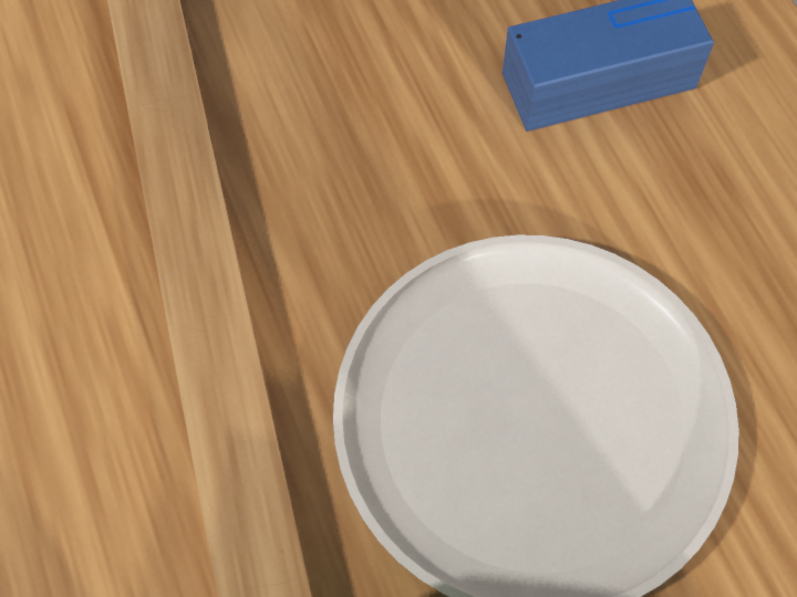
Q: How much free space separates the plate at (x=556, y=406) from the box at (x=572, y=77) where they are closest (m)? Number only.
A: 0.05
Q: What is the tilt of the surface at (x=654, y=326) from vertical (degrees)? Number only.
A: 74
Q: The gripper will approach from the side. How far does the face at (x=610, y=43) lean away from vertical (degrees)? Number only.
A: 90
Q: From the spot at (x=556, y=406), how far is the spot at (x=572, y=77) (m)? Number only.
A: 0.12
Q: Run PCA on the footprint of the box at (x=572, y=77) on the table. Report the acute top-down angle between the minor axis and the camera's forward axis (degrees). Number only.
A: 16
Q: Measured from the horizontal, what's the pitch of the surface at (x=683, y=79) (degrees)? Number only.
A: 90
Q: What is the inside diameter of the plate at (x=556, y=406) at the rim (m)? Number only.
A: 0.12
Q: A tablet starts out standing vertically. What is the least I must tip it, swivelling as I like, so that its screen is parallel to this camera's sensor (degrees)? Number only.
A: 65
